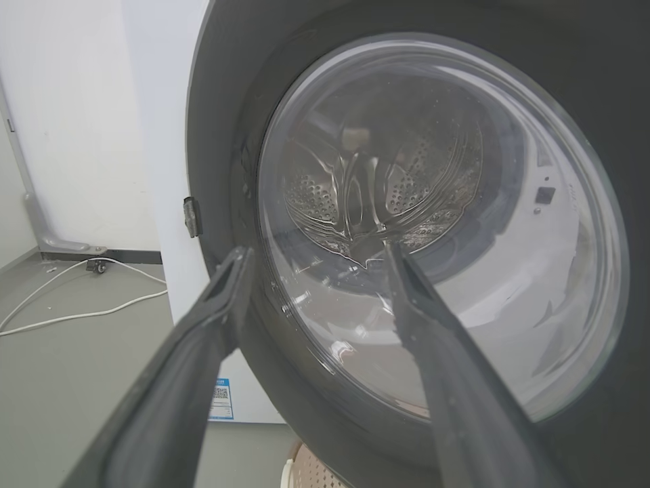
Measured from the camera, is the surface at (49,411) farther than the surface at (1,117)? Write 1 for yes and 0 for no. 0
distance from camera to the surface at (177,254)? Around 0.446m
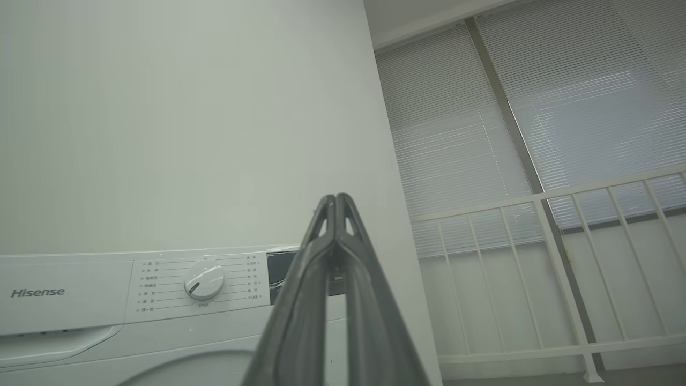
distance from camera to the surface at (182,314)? Around 0.365m
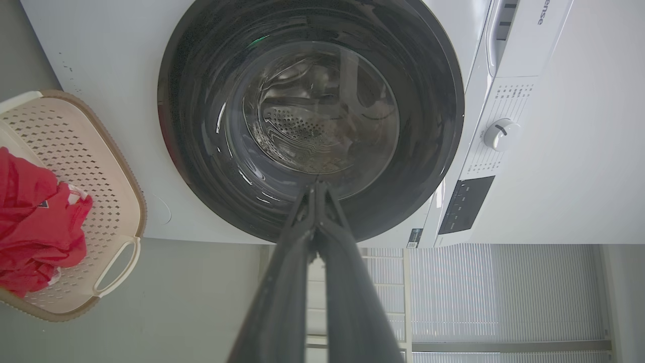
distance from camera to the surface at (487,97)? Around 0.401m
